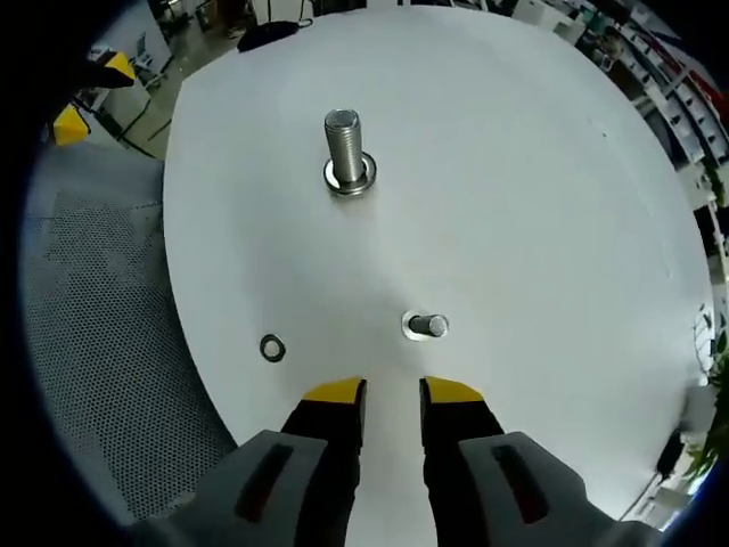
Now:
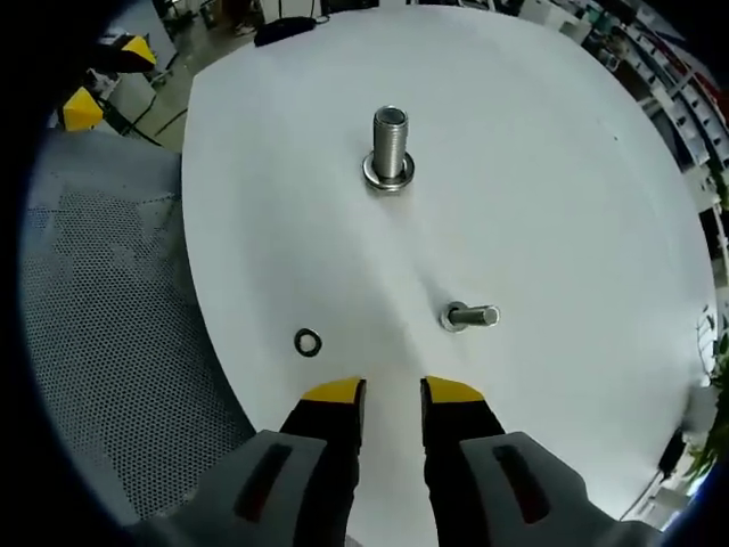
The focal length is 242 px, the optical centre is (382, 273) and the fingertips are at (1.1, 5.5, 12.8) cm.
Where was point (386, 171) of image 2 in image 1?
[346, 175]
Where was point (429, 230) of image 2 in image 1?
[393, 235]
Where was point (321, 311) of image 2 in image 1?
[287, 316]
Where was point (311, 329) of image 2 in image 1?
[275, 335]
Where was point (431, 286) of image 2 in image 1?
[394, 293]
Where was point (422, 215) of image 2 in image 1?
[387, 219]
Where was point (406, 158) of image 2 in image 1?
[367, 161]
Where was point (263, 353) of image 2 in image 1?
[234, 358]
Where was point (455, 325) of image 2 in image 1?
[417, 333]
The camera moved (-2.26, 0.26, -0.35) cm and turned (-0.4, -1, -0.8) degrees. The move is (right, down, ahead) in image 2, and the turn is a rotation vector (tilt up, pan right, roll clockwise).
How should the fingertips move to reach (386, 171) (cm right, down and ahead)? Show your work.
In image 1: (346, 175)
Lens distortion: too large to triangulate
Depth ~ 14.9 cm
Right of the camera ~ 0.3 cm
Down from the camera ~ -6.7 cm
From the fingertips = (right, down, depth) - fingertips = (0.3, -6.7, 14.9) - (1.1, 5.5, 12.8) = (-0.8, -12.2, 2.1) cm
If I closed now, would that point be between the fingertips? no
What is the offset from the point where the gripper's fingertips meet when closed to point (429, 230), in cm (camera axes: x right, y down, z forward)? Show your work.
In image 1: (393, 235)
Lens distortion: small
With the camera's turn undone = (393, 235) rotated by (0.4, 1, 0.8) degrees = (398, 233)
Shift in x = 398 - 429 = -31 px
Pixels from centre = 398 - 382 = 16 px
Depth = (focal length * move right - pixels from centre * move ahead) / shift = (242 * (-2.26) - 16 * (-0.35)) / (-31) = (-546.92 - (-5.6)) / (-31) = -541.32 / (-31) = 17.5 cm
Right of the camera = (x - centre x) * depth / focal length = (429 - 382) * 17.5 / 242 = 3.4 cm
Down from the camera = (y - centre y) * depth / focal length = (230 - 273) * 17.5 / 242 = -3.1 cm
From the fingertips = (right, down, depth) - fingertips = (3.4, -3.1, 17.5) - (1.1, 5.5, 12.8) = (2.3, -8.6, 4.7) cm
If I closed now, would that point be between the fingertips? no
